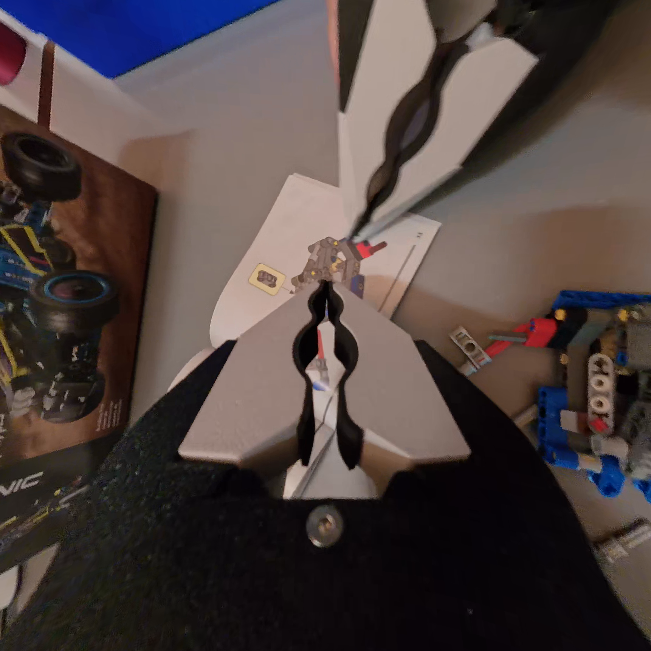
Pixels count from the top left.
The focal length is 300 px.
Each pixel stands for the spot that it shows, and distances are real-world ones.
Between the spot at pixel (95, 603) and the spot at pixel (414, 176), the distance is 16.1 cm.
Of the spot at pixel (95, 603) and the spot at pixel (296, 97), nearest the camera position is the spot at pixel (95, 603).
From the lens, the spot at pixel (519, 456) is about 6.5 cm away.
Relative to the spot at pixel (552, 502), the spot at pixel (40, 71) is further back by 25.4 cm.
The depth of the spot at pixel (414, 176) is 13.8 cm.
Relative to the camera, the spot at pixel (565, 90) sits at a depth of 14.9 cm.
Taking depth into account, the spot at pixel (565, 90) and the spot at pixel (519, 456) are 18.8 cm apart.
